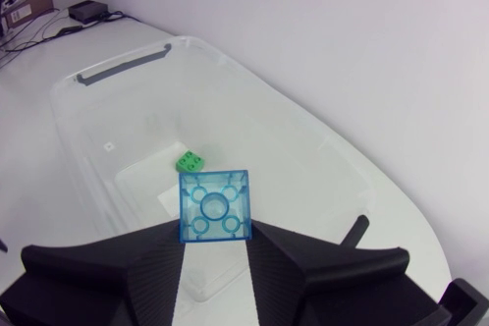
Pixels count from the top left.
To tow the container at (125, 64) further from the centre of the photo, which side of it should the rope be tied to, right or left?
left
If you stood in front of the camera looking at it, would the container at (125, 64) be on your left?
no
